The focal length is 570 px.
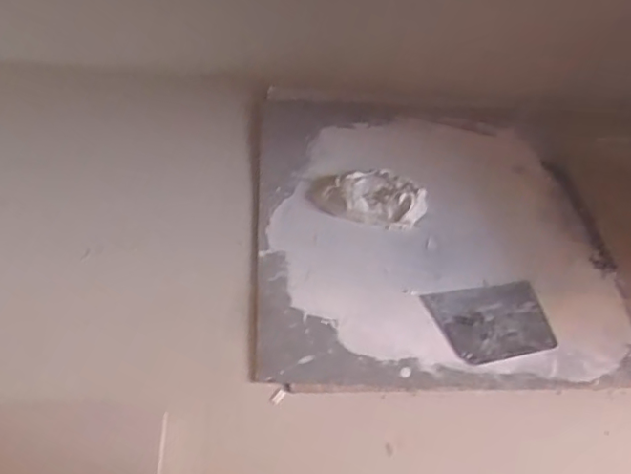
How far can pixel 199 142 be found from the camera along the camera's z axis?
986mm

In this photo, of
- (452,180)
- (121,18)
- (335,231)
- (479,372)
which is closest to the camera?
(479,372)

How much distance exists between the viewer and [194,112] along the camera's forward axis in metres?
0.982

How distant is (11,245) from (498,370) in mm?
584

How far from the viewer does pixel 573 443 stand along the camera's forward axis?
603mm

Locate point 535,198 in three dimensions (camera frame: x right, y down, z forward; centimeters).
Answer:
(30.8, -5.4, 82.3)

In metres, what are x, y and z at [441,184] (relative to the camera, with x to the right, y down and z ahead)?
(0.178, -0.074, 0.823)

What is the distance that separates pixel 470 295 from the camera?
70.7 centimetres

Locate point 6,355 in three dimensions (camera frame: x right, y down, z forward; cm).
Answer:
(-32.0, 12.2, 57.1)

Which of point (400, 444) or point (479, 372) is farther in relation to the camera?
point (479, 372)

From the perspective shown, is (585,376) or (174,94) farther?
(174,94)

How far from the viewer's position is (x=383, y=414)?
0.598 meters

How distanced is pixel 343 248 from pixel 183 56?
18.30 inches

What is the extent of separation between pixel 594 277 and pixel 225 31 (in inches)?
24.15

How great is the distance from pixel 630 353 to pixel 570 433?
0.139m

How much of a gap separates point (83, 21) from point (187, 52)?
20.7 cm

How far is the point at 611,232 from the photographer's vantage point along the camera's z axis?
2.649ft

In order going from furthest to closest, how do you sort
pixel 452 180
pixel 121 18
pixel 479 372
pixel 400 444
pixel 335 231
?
pixel 121 18 > pixel 452 180 > pixel 335 231 > pixel 479 372 > pixel 400 444

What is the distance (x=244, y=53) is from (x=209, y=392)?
525mm

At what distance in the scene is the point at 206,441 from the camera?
549 millimetres

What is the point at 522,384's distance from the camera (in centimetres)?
63.7

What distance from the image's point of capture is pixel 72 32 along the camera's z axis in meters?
1.002

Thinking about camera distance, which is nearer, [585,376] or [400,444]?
[400,444]
